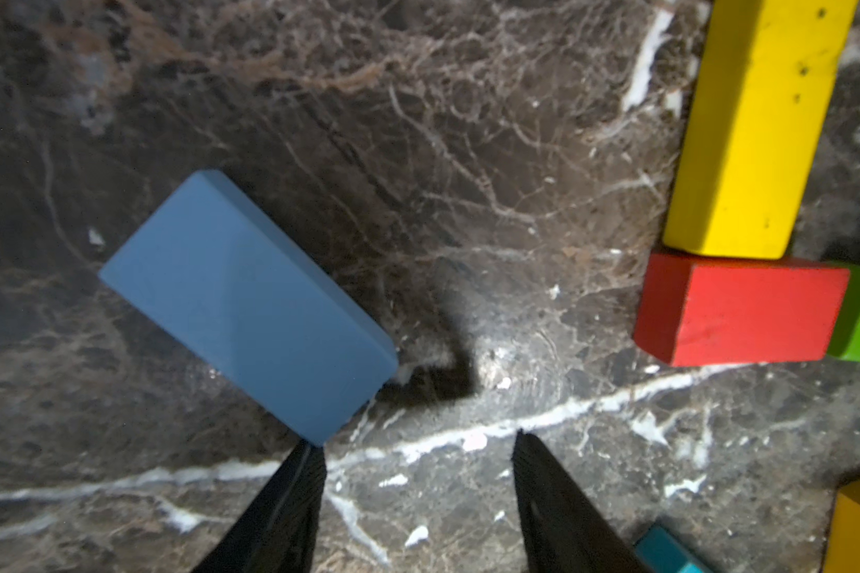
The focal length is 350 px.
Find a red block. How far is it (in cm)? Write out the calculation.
Location: (722, 309)
Edge pixels: (738, 362), (743, 259)
Apparent size = √((743 - 738)² + (362 - 259)²) = 103 px
True size ≈ 3.0 cm
Depth = focal length · true size / apparent size = 350 · 3.0 / 103 = 10.2 cm
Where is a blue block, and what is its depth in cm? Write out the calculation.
Location: (209, 268)
Edge pixels: (151, 216), (354, 412)
Apparent size = √((354 - 151)² + (412 - 216)²) = 282 px
True size ≈ 5.9 cm
Depth = focal length · true size / apparent size = 350 · 5.9 / 282 = 7.3 cm
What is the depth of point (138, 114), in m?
0.078
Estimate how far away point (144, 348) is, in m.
0.088
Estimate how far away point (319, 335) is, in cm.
8.0
